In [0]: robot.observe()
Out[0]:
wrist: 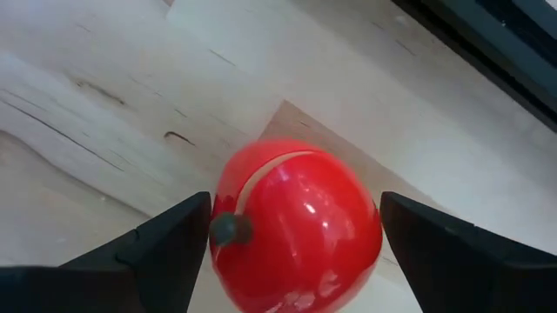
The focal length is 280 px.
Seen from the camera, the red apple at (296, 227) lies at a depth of 8 centimeters.
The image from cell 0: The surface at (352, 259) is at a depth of 8 centimeters.
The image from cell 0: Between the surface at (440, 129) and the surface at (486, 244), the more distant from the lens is the surface at (440, 129).
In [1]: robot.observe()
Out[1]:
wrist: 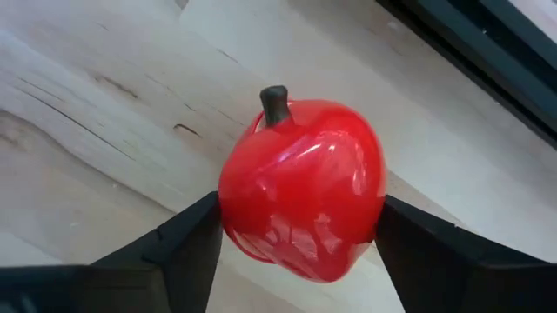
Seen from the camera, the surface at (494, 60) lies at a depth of 11 centimeters.
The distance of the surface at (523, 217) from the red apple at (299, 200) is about 13 centimeters.
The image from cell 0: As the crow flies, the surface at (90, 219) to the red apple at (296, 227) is 10 centimeters.
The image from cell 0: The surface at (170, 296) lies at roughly 7 centimeters from the camera.
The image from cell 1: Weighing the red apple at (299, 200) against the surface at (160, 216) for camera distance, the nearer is the red apple at (299, 200).
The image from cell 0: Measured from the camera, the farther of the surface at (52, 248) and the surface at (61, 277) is the surface at (52, 248).
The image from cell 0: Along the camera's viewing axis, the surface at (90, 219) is 13 centimeters out.
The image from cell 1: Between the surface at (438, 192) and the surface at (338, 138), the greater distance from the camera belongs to the surface at (438, 192).
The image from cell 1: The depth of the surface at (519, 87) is 11 centimeters.
